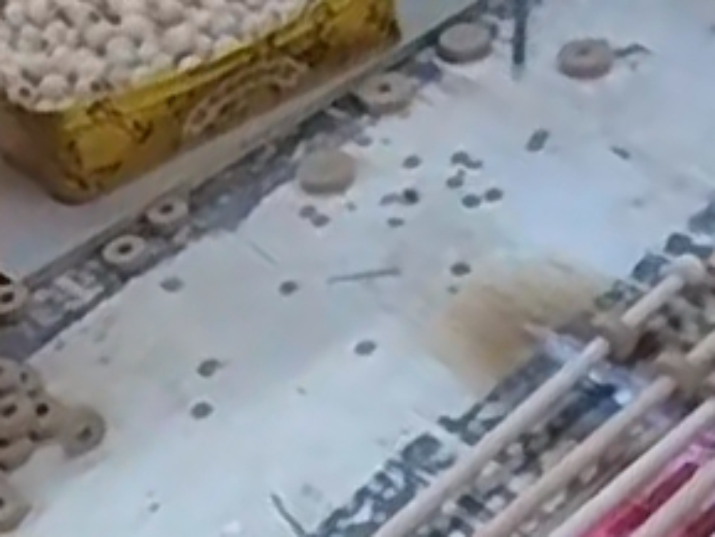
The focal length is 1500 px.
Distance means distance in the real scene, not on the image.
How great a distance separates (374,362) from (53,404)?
0.167 metres

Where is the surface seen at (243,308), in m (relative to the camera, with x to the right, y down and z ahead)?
(-0.063, 0.022, 0.835)

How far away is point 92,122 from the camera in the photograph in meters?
0.884

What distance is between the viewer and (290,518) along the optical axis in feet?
2.310

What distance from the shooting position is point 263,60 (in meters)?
0.923

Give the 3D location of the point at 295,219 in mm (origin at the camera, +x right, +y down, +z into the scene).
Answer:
(-36, -29, 894)

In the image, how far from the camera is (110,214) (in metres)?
0.914

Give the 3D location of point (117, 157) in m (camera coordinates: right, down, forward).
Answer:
(-0.142, -0.066, 0.899)

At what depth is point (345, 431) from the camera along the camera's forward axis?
746 mm

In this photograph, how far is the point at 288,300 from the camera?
83.7 centimetres

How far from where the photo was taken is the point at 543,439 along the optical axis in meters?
0.726

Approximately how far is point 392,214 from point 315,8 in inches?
5.81

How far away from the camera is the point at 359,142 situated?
3.077ft

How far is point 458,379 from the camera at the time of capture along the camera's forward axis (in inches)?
30.04
